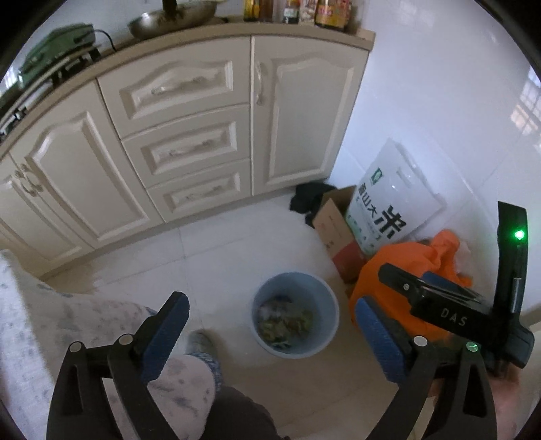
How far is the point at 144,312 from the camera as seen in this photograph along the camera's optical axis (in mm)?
339

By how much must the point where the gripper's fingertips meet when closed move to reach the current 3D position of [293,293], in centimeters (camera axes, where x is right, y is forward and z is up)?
(7.0, 59.5, -15.1)

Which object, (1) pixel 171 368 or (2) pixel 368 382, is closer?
(1) pixel 171 368

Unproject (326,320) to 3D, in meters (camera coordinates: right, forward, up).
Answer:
(0.162, 0.617, -0.249)

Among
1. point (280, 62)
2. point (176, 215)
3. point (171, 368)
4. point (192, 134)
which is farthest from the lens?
point (176, 215)

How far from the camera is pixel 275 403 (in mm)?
617

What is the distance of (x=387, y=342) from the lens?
7.6 centimetres

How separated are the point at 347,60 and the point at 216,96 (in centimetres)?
43.7

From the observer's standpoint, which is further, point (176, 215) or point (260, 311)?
point (176, 215)

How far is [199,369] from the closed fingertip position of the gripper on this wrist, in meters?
0.20

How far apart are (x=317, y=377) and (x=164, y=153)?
93.6 cm

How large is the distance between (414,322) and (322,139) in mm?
740

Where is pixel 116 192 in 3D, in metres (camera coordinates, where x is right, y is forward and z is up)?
(-0.555, 0.600, 0.165)

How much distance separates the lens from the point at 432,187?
506 millimetres

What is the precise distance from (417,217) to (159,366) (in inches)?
25.55

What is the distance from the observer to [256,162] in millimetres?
791

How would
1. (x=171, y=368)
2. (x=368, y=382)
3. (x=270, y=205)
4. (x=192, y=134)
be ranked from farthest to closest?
(x=270, y=205) → (x=368, y=382) → (x=192, y=134) → (x=171, y=368)

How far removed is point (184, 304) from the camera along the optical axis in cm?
10.7

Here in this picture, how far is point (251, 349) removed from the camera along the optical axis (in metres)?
0.72

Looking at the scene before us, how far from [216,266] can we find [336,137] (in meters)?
0.75

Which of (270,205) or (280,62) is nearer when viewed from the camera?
(280,62)

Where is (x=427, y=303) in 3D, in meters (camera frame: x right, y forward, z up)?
(0.114, 0.125, -0.048)

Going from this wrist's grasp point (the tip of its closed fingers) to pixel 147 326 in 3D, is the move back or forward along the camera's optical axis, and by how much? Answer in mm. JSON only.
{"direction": "back", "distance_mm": 53}

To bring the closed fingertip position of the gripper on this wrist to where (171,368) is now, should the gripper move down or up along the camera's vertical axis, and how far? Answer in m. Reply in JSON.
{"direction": "down", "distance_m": 0.115}

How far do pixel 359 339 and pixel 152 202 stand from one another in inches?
38.38

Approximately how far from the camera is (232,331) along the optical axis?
29.39 inches

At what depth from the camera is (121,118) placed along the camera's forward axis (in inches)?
16.13
